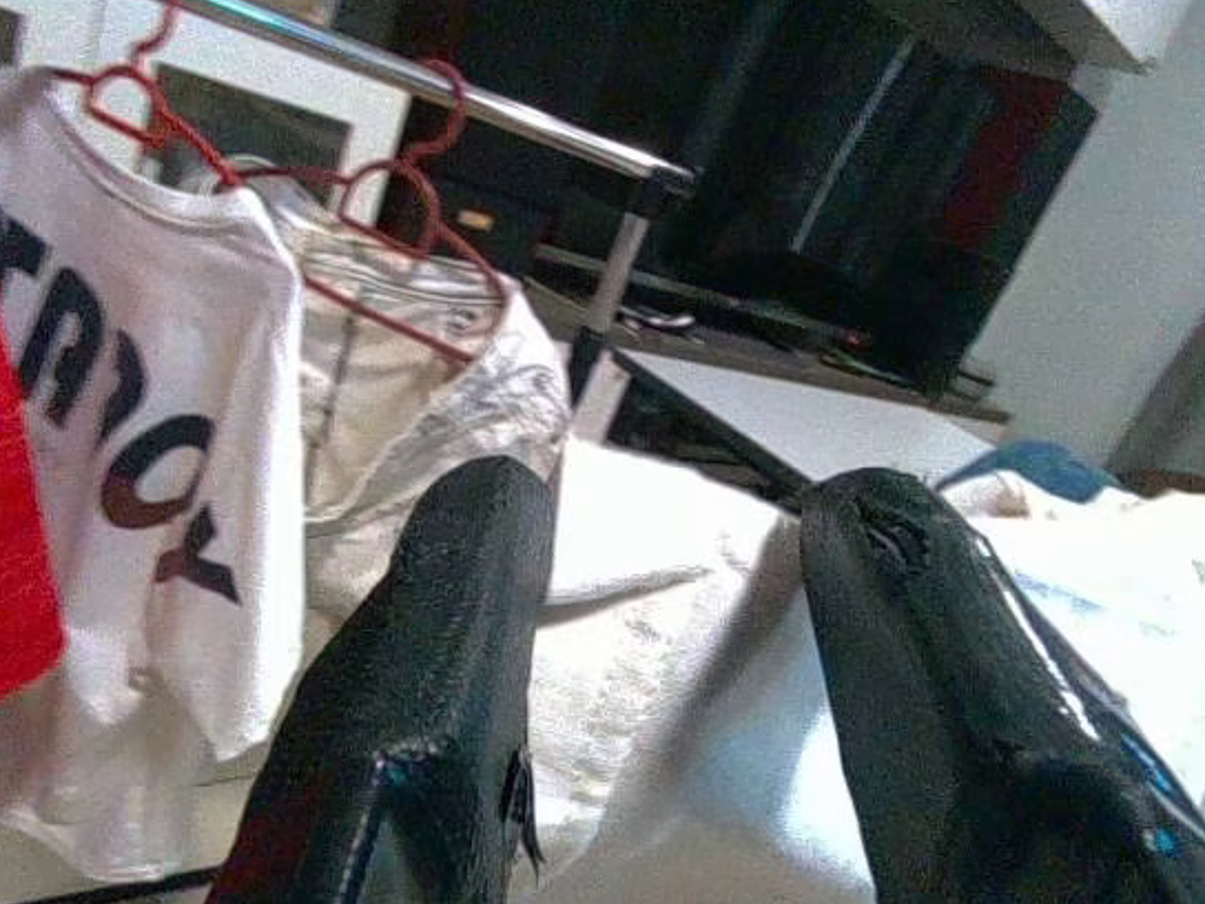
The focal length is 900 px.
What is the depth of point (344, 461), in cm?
71.3
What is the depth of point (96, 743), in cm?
59.1
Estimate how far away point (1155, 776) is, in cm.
6.1
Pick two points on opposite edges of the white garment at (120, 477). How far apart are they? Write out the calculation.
Actual size ≈ 49.2 cm
Opposite edges: (108, 162), (137, 878)
Size in the image = sqrt((137 - 108)^2 + (878 - 162)^2) = 717 px
